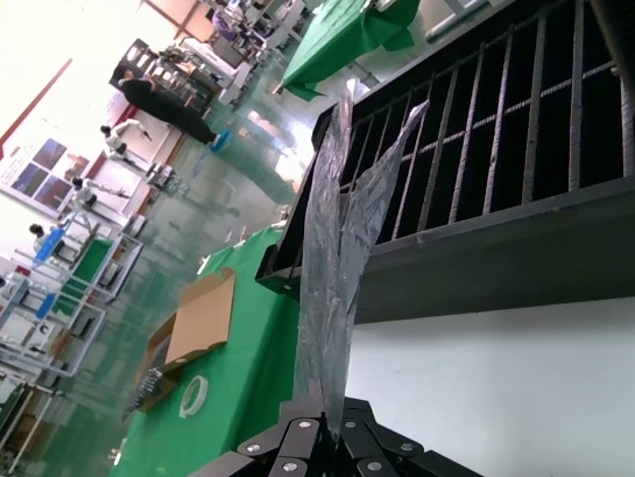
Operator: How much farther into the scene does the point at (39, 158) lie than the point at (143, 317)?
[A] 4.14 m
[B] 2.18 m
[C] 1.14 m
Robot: B
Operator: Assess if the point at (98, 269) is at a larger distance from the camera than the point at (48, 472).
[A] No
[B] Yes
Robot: B
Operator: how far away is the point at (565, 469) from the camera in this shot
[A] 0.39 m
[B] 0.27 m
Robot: A
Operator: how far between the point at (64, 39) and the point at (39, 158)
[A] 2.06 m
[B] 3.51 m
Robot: A
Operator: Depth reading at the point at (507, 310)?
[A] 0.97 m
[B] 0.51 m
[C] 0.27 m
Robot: B
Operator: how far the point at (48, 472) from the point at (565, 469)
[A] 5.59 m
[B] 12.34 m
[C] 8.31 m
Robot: A
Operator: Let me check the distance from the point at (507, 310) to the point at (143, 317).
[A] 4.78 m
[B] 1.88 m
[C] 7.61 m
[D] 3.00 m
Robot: A
